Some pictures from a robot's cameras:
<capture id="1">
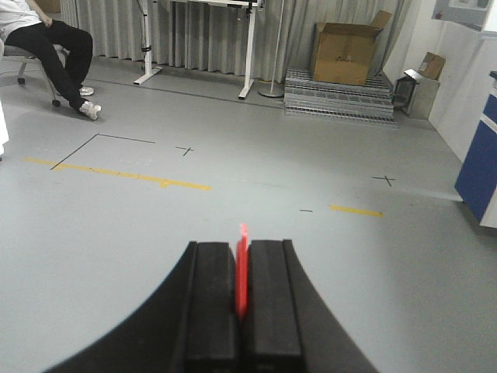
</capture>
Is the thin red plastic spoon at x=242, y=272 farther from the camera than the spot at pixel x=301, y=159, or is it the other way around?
The spot at pixel x=301, y=159.
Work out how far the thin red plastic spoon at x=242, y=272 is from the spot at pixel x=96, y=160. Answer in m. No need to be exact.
I'd say 2.3 m.
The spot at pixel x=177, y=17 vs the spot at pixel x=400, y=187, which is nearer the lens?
Looks like the spot at pixel x=400, y=187.
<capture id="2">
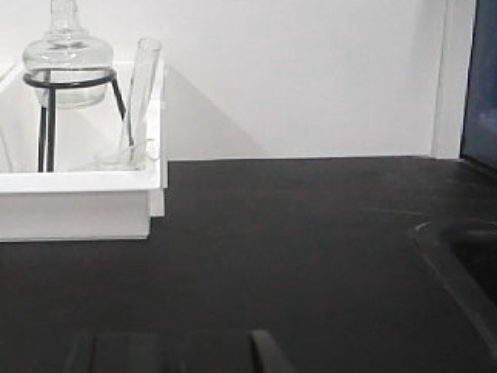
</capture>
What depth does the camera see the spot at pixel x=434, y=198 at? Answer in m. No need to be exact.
Around 0.7 m.
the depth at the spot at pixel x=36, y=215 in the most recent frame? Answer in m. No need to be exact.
It's roughly 0.6 m from the lens.
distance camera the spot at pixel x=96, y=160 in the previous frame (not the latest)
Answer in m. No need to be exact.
Its depth is about 2.2 m.
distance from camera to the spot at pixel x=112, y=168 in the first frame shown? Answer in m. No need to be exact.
The depth is 2.2 m.
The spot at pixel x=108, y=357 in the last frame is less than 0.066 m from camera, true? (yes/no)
No.
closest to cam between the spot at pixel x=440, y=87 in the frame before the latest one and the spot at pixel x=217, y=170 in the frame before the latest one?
It's the spot at pixel x=217, y=170 in the frame before the latest one.
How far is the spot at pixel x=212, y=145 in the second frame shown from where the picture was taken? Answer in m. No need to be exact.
0.8 m, roughly.
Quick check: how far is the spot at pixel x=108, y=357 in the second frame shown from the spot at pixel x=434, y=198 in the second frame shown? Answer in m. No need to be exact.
Straight line: 0.7 m.
